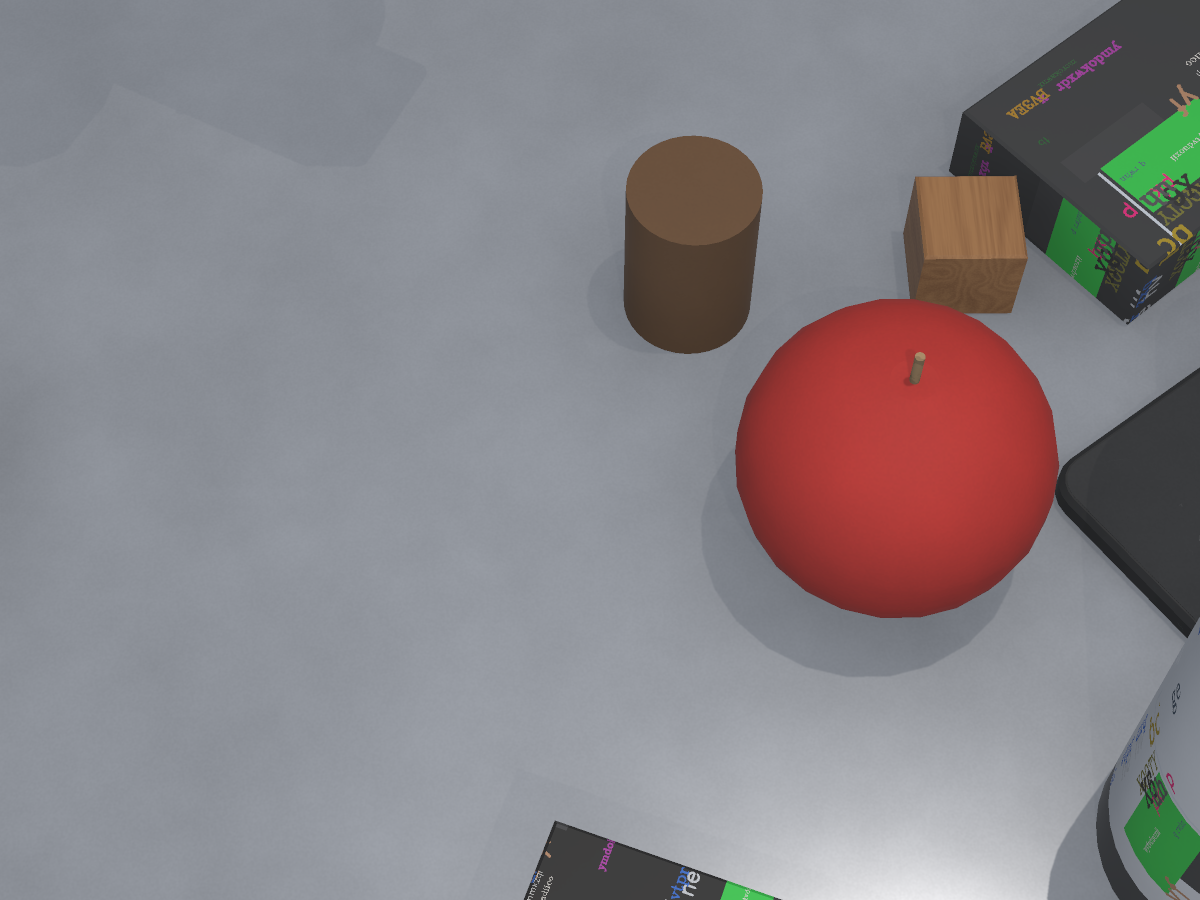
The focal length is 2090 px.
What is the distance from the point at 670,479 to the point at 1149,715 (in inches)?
5.95

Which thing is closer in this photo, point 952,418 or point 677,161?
point 952,418

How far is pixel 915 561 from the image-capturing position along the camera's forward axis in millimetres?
496

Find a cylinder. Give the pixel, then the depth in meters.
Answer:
(690, 243), 0.543 meters

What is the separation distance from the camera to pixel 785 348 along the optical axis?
521 millimetres

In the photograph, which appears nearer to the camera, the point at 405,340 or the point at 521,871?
the point at 521,871

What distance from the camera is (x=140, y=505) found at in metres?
0.563

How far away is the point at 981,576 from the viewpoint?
1.657 feet

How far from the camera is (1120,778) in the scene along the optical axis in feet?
1.621

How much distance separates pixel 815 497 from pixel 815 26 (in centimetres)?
20.9

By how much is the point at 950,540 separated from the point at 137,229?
0.261 meters

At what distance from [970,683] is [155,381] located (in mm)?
238

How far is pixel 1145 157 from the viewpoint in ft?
1.925

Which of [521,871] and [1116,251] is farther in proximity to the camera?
[1116,251]

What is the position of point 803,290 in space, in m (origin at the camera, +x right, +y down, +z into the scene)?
(0.058, -0.046, 0.599)

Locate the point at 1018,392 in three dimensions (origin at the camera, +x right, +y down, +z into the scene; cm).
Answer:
(10.1, -1.4, 50.2)

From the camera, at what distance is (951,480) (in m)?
0.489

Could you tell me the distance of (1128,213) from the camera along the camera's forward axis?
0.577 m
